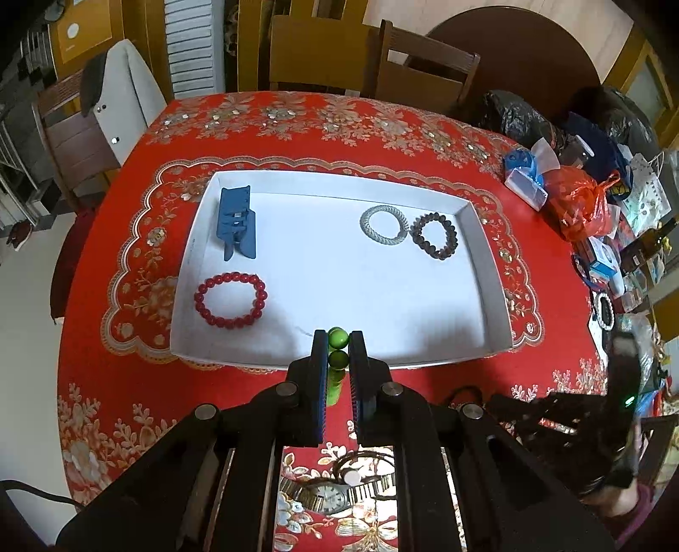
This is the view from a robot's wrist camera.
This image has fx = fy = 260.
Roughly how far is pixel <345, 88> from pixel <400, 409> in the actual scene in m? Roughly is fine. Leave out the unit.
1.00

Roughly how far is pixel <533, 314> from pixel <150, 120> in the actual scene in m? Roughly is fine. Leave out the unit.
1.00

Roughly how far is pixel <255, 406> from pixel <223, 178> in the actual scene in m? Roughly is fine. Leave out the unit.
0.27

What is the distance between the camera and pixel <150, 120> in m? Roughly is fine. Leave out the unit.
0.52

When you look at this photo, can you tell me which of the two, pixel <223, 178> or pixel <255, 406>, is positioned farther away from the camera that took it?
pixel <223, 178>

Could you check which is nearer to the camera, pixel <345, 88> or pixel <533, 314>?
pixel <533, 314>

Say the depth of pixel <332, 350>. Report lengths in m. Roughly is fine. Leave out the unit.
0.12

